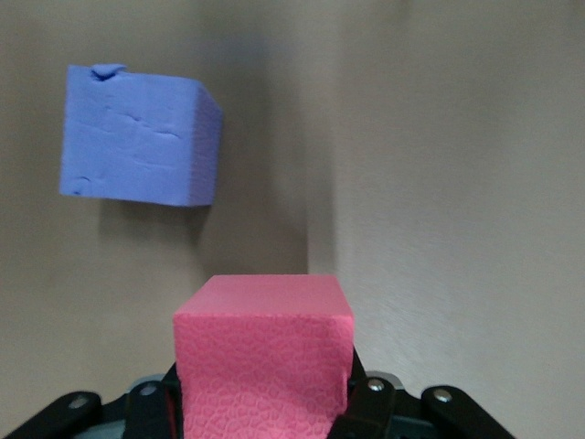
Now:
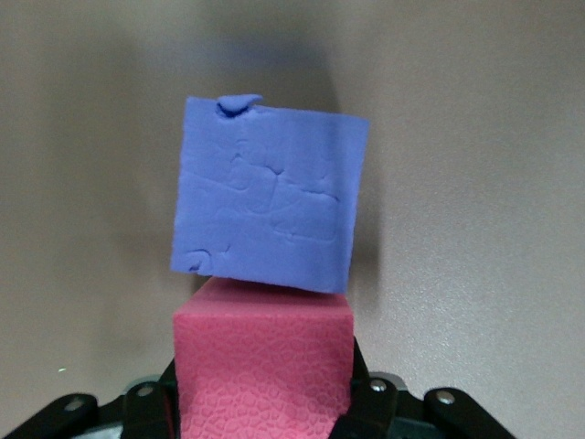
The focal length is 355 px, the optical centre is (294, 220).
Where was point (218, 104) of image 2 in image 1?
[92, 70]
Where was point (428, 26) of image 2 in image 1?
[276, 22]
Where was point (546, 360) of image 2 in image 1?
[376, 275]
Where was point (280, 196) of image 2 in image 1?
[138, 135]
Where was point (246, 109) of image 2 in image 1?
[113, 74]
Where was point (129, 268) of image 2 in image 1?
[48, 219]
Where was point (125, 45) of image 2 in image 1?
[39, 34]
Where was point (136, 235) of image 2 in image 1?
[53, 191]
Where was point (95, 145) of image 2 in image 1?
[16, 117]
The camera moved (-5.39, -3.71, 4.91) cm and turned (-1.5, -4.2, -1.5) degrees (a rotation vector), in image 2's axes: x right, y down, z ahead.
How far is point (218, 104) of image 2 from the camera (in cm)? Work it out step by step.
In image 1: (92, 70)
Lens distortion: small
With the camera's turn undone = (92, 70) rotated by (1.5, 4.2, 1.5) degrees = (127, 60)
Parallax in x = 127 − 218 = -91 px
Pixels from centre = 127 − 294 = -167 px
Depth = (focal length × move right − pixels from centre × move ahead) ÷ parallax = (355 × (-5.39) − (-167) × 4.91) ÷ (-91) = (-1913.45 − (-819.97)) ÷ (-91) = -1093.48 ÷ (-91) = 12.0 cm
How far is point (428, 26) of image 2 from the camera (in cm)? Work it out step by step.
In image 1: (276, 22)
Lens distortion: small
With the camera's turn undone = (276, 22) rotated by (1.5, 4.2, 1.5) degrees = (307, 10)
Parallax in x = 307 − 428 = -121 px
Pixels from centre = 307 − 294 = 13 px
Depth = (focal length × move right − pixels from centre × move ahead) ÷ parallax = (355 × (-5.39) − 13 × 4.91) ÷ (-121) = (-1913.45 − 63.83) ÷ (-121) = -1977.28 ÷ (-121) = 16.3 cm
